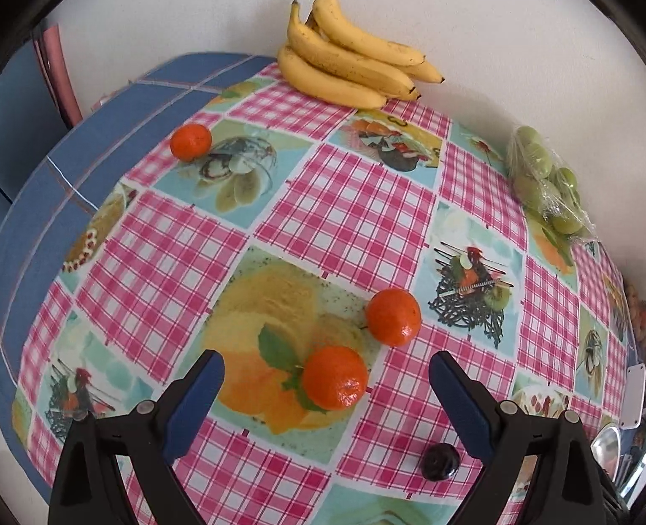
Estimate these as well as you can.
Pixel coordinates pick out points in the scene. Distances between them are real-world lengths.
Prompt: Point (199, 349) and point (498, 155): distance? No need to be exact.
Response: 0.44 m

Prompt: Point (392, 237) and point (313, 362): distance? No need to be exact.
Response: 0.12 m

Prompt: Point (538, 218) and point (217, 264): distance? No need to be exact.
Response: 0.38 m

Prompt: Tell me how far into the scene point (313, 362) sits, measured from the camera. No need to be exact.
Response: 0.13 m

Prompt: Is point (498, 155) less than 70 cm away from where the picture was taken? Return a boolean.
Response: True

